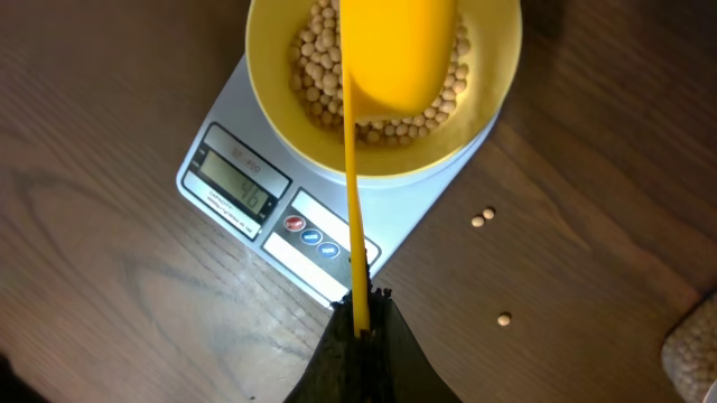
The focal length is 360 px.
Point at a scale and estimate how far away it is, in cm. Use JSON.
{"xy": [264, 191], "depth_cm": 24.3}
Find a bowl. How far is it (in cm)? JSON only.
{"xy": [292, 128], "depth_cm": 17.7}
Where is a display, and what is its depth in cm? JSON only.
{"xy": [217, 169], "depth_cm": 24.7}
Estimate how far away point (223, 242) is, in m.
0.275
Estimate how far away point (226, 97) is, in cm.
23.5
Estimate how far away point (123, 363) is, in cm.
30.5
